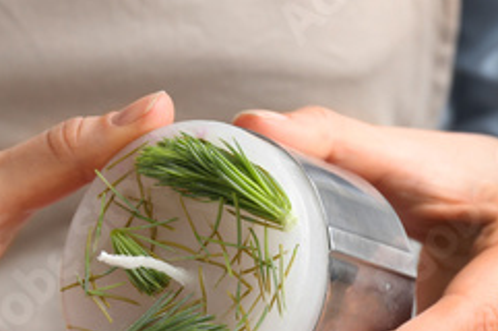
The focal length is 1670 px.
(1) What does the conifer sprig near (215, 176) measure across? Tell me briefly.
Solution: About 1.7 centimeters across.
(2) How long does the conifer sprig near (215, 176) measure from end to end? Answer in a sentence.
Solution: That's around 4.6 centimeters.
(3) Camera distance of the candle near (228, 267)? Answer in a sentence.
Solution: The camera is 46.8 centimeters from the candle near (228, 267).
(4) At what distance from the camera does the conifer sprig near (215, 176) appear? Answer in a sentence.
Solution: It's about 46.8 centimeters away.
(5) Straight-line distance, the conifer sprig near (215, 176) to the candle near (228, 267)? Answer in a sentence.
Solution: It's about 2.6 centimeters.
